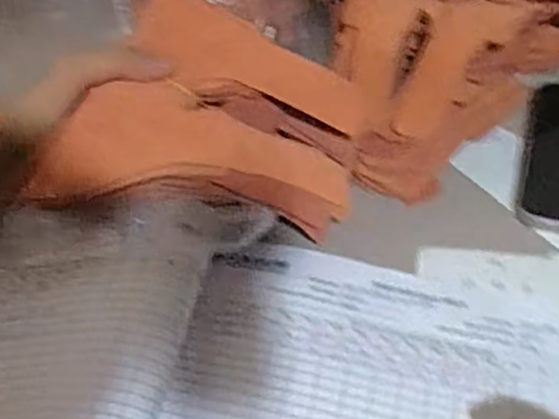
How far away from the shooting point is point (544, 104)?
0.55 metres

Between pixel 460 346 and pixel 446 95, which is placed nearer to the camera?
pixel 460 346

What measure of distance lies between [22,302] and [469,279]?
0.27 metres

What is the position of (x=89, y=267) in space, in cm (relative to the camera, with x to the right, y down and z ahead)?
(-11.0, 3.4, 39.7)

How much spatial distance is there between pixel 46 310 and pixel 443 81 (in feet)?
0.99

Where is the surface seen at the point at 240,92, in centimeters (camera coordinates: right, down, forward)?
(-2.4, -7.3, 42.6)

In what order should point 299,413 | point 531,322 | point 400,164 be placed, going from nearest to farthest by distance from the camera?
1. point 299,413
2. point 531,322
3. point 400,164

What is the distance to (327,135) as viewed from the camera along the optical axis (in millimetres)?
440

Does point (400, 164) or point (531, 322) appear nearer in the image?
point (531, 322)

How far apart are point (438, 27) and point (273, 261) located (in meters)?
0.21

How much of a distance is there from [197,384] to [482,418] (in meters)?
0.15

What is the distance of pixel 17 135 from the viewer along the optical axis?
16.86 inches

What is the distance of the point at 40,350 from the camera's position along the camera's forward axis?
379mm

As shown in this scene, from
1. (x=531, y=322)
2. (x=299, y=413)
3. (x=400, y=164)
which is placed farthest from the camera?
(x=400, y=164)

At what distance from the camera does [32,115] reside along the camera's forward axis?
1.432 ft

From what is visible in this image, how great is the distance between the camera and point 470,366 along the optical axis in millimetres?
389

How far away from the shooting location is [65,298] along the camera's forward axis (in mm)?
398

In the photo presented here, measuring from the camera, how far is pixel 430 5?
50.8 centimetres

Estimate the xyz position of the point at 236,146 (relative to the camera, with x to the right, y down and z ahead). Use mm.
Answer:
(-25, -37, 405)

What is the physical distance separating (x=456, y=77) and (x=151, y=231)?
0.24 m

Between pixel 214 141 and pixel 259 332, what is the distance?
115mm

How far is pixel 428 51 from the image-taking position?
1.624 feet

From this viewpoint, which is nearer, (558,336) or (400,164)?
(558,336)
